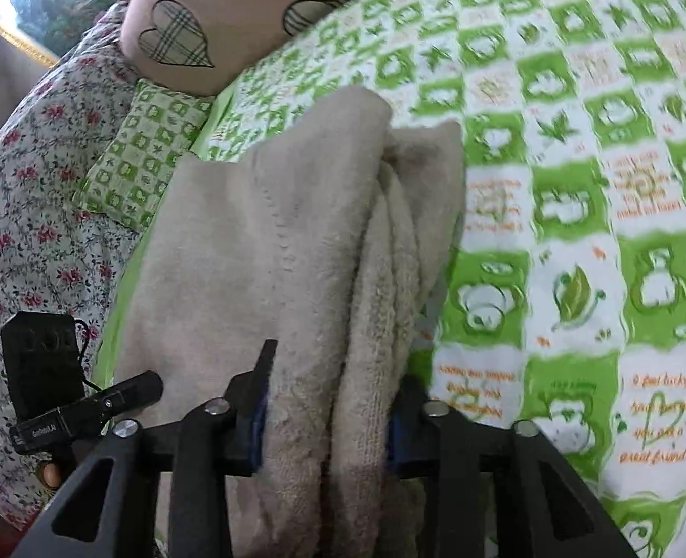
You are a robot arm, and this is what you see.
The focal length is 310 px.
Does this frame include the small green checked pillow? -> yes
